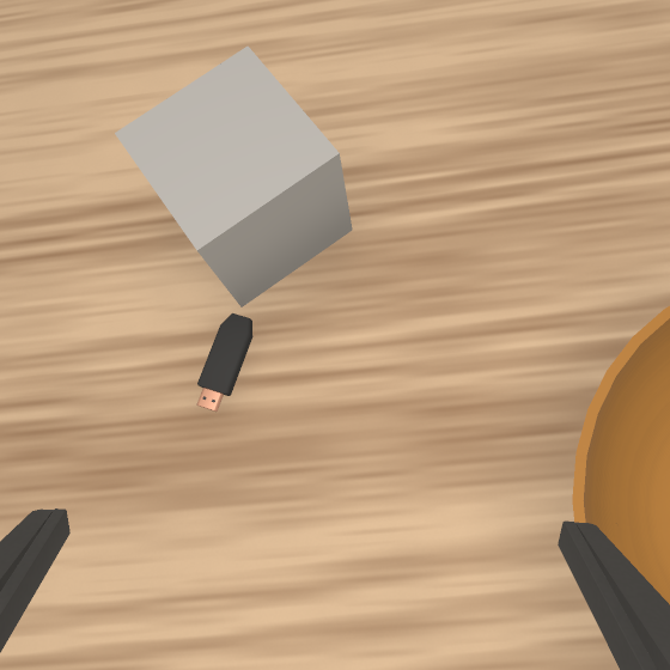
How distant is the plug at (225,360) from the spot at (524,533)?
120 mm
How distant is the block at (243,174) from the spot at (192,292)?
66 mm
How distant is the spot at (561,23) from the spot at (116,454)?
253 mm
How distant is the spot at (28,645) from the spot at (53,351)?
105 mm
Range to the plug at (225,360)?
222 mm
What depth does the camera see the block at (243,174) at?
188 mm
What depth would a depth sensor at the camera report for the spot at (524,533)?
200 mm
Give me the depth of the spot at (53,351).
236 mm
